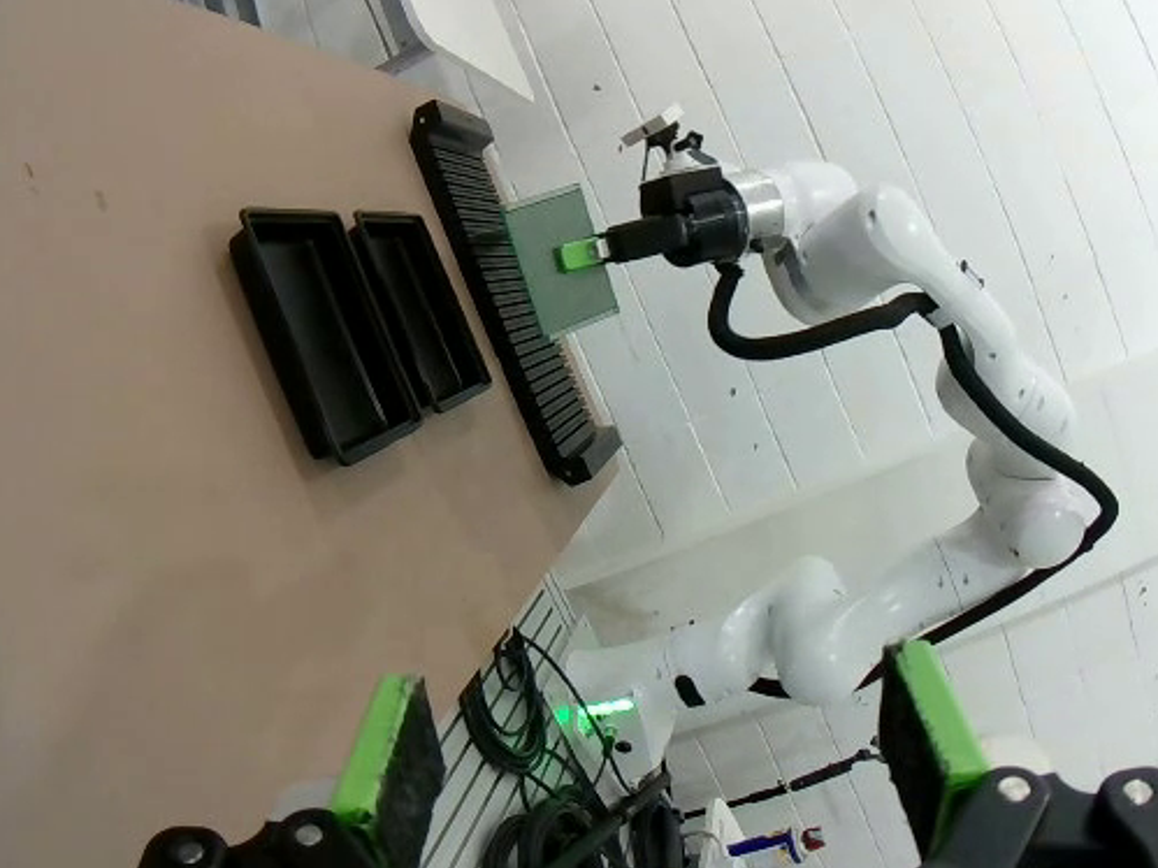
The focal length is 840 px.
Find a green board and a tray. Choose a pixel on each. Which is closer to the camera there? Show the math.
Green board: at (569, 300), depth ≈ 69.0 cm
Tray: at (346, 391), depth ≈ 61.2 cm
Comparison: 61.2 < 69.0
Answer: tray
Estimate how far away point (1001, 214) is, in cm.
204.1
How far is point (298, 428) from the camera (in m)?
0.535
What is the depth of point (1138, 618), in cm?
215.4
